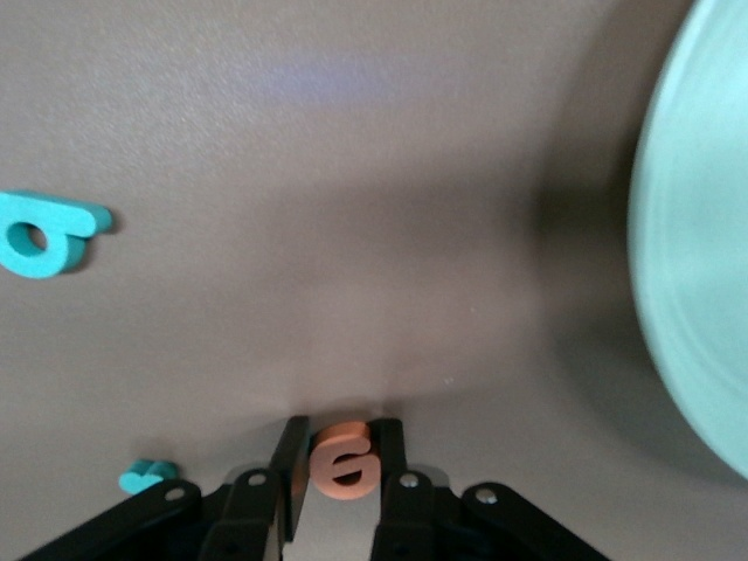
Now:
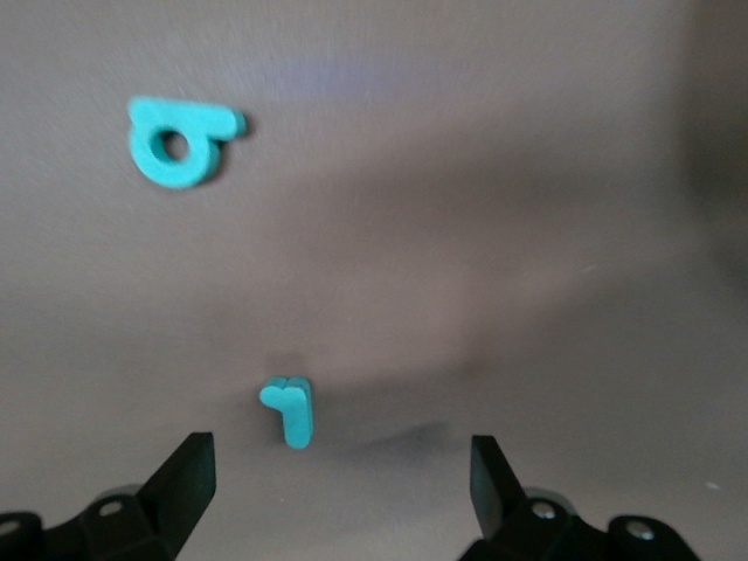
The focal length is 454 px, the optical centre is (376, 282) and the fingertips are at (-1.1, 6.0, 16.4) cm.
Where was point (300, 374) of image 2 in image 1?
[165, 458]
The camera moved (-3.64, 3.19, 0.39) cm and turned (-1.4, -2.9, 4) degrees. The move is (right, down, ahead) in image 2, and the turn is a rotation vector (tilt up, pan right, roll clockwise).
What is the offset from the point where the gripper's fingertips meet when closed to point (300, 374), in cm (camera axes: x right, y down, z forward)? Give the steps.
Match in image 1: (165, 458)
Lens distortion: small
Without the rotation = (165, 458) rotated by (1.4, 2.9, -4) degrees = (206, 455)
Parallax in x = 206 - 300 = -94 px
Pixels from centre = 206 - 376 = -170 px
Depth = (focal length × move right - pixels from centre × move ahead) / parallax = (454 × (-3.64) - (-170) × 0.39) / (-94) = (-1652.56 - (-66.3)) / (-94) = -1586.26 / (-94) = 16.9 cm
Right of the camera = (x - centre x) × depth / focal length = (300 - 376) × 16.9 / 454 = -2.8 cm
Down from the camera = (y - centre y) × depth / focal length = (374 - 282) × 16.9 / 454 = 3.4 cm
Offset = (right, down, depth) - fingertips = (-2.8, 3.4, 16.9) - (-1.1, 6.0, 16.4) = (-1.7, -2.6, 0.5) cm
Between the fingers? no
